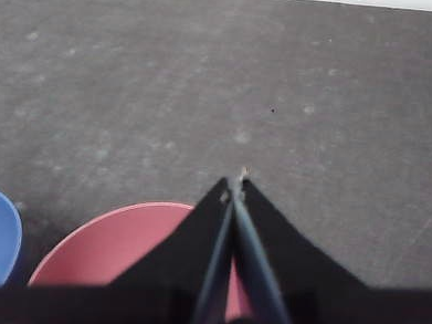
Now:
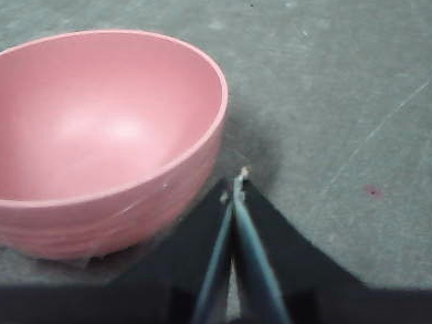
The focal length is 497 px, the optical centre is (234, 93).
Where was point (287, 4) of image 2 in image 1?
[306, 110]
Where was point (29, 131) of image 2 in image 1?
hidden
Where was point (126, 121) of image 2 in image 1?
hidden
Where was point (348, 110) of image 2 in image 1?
[364, 249]
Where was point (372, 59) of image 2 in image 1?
[385, 184]
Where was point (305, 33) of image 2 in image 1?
[323, 149]
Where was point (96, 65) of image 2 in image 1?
[147, 230]
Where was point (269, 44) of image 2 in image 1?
[290, 164]
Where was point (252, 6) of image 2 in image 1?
[273, 111]
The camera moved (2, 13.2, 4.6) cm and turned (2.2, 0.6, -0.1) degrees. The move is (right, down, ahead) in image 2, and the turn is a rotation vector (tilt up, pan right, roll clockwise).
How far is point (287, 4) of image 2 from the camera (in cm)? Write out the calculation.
Match in image 1: (306, 110)
Lens distortion: small
Without the rotation = (306, 110) rotated by (-2.2, -0.6, 0.1) degrees = (301, 129)
Shift in y = 129 − 4 = 125 px
Pixels from centre = 129 − 93 = 36 px
Depth = (focal length × move down − pixels from centre × move ahead) ÷ shift = (497 × 13.2 − 36 × 4.6) ÷ 125 = (6560.4 − 165.6) ÷ 125 = 6394.8 ÷ 125 = 51.2 cm
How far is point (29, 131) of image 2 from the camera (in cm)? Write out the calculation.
Match in image 1: hidden, so can't triangulate
Estimated depth ≈ 30.1 cm
